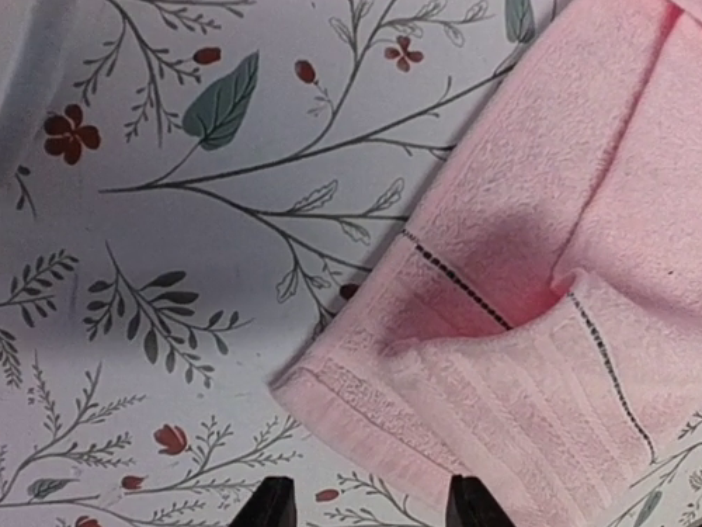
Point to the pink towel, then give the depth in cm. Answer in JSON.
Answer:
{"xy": [628, 205], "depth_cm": 17.3}

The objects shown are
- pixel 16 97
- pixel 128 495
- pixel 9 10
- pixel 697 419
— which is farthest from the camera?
pixel 697 419

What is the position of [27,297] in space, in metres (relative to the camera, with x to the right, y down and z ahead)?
(-0.105, 0.011, 0.132)

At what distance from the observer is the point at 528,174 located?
161mm

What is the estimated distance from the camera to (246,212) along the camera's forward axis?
143 millimetres

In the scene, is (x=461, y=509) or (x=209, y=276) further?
(x=209, y=276)

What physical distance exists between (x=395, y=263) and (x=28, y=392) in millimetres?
135

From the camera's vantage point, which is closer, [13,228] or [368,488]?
[13,228]

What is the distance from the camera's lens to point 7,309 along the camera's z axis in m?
0.130

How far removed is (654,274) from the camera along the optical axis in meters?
0.179

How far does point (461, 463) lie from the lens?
0.558ft

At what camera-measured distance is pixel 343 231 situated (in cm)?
15.0

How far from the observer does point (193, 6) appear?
0.424 ft

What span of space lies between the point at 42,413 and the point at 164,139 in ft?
0.337

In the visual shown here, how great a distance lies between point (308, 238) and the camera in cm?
14.8

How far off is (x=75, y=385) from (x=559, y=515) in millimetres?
190

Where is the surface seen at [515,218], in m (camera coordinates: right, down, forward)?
(0.058, -0.016, 0.162)

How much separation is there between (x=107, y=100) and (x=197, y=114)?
0.030 m
